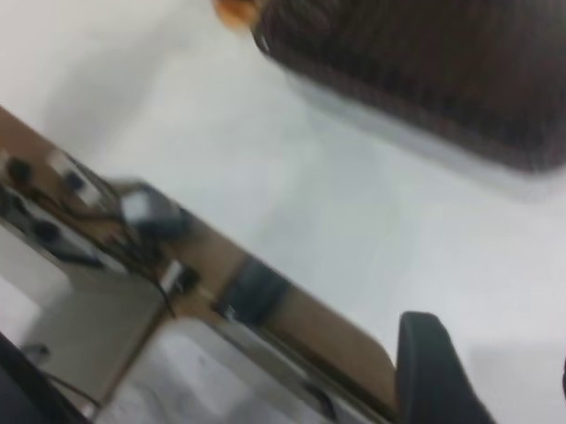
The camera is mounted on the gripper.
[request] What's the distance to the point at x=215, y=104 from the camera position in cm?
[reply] 62.5 centimeters
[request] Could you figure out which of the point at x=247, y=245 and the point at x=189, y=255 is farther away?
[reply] the point at x=189, y=255
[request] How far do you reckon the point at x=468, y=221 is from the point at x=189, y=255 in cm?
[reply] 109.2 centimeters
